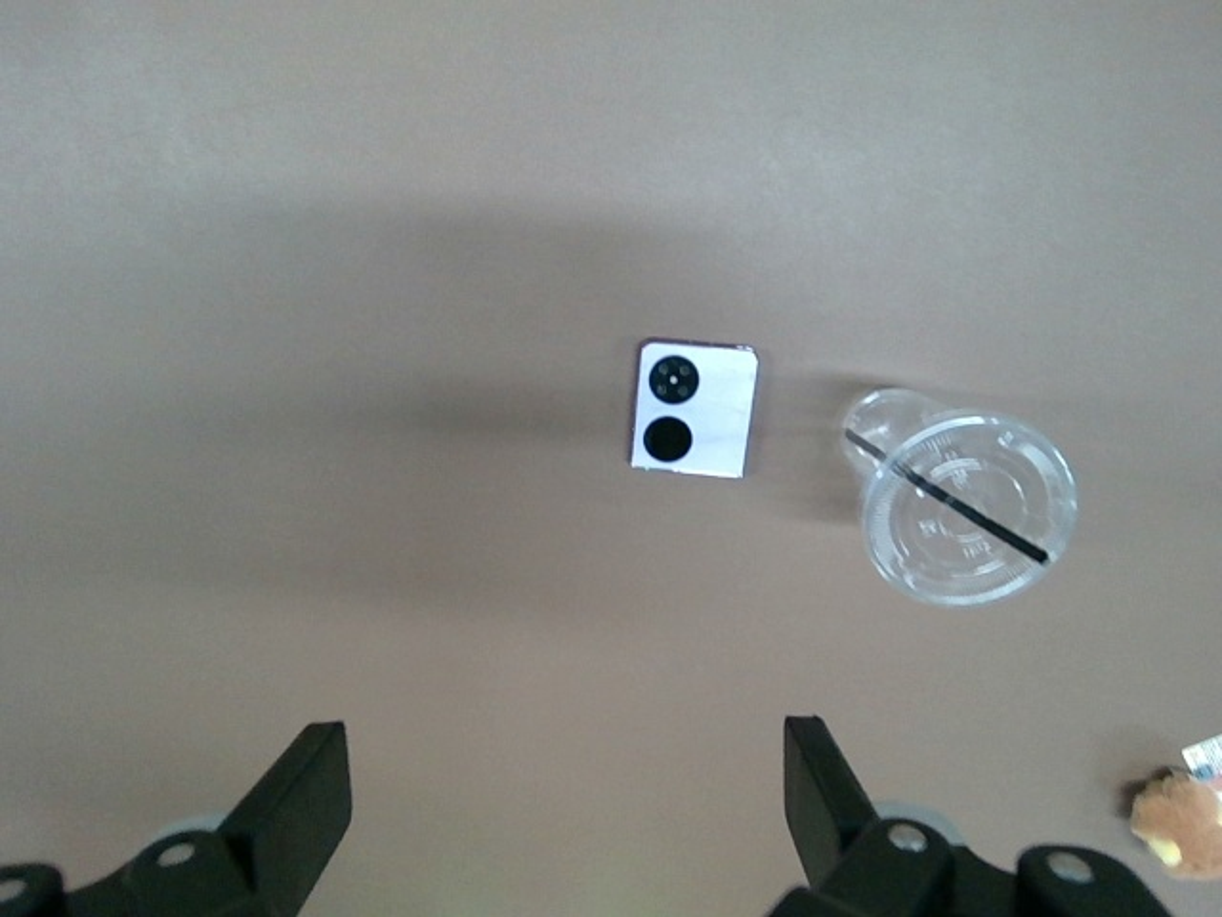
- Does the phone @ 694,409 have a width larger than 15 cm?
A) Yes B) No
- B
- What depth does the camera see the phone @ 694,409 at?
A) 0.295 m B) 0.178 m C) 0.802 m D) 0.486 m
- D
